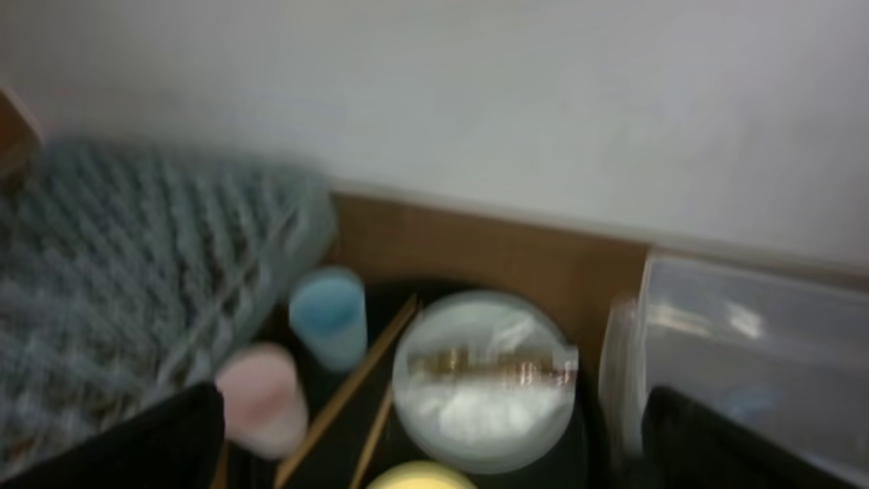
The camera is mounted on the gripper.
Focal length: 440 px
1. Along the approach axis, how far is the plate located at [482, 374] ahead of the jaws?
[A] 290 millimeters
[B] 162 millimeters
[A]
2. to reach the plate located at [482, 374] do the jaws go right?
[A] No
[B] Yes
[B]
